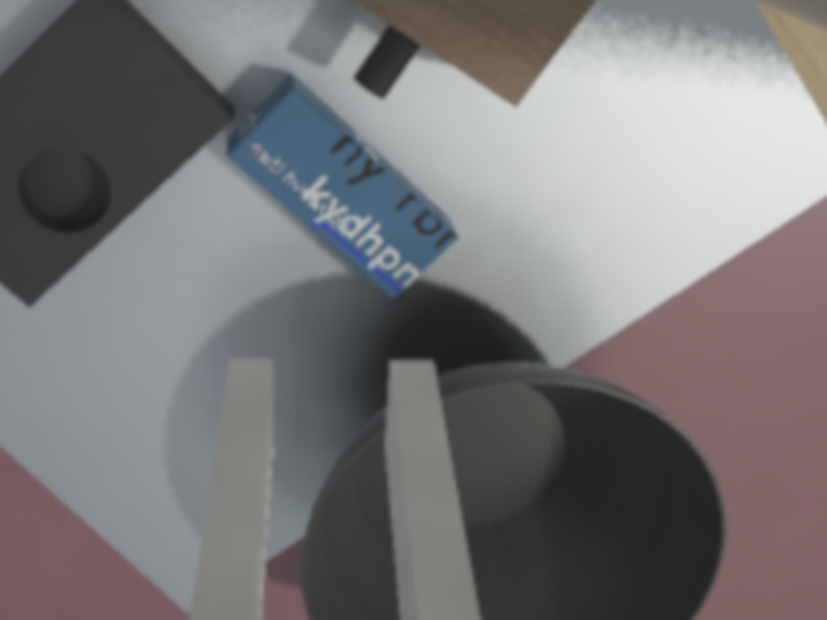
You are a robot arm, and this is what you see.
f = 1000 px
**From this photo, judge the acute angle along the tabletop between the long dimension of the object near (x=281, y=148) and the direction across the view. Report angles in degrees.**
46

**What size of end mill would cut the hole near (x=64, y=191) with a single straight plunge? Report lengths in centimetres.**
2.8

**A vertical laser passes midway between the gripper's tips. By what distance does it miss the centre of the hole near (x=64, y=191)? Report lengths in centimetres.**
7.2

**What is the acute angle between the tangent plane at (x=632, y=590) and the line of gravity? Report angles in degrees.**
27

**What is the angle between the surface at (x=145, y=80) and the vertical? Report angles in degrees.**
90

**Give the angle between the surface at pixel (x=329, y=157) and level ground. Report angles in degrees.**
0

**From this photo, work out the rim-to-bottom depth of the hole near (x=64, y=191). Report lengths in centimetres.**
0.9

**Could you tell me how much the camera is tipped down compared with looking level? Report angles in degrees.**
60

